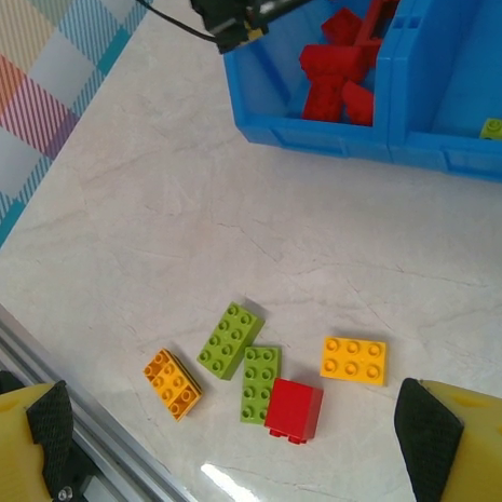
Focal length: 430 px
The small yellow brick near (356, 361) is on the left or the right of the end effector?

right

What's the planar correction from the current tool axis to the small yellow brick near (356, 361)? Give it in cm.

right: 9.8 and down: 15.1

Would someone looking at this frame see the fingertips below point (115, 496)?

no

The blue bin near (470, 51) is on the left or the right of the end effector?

right

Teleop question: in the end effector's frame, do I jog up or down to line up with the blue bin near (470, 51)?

up

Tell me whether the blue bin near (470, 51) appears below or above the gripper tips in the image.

above

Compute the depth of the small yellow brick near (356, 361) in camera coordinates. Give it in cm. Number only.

32.4

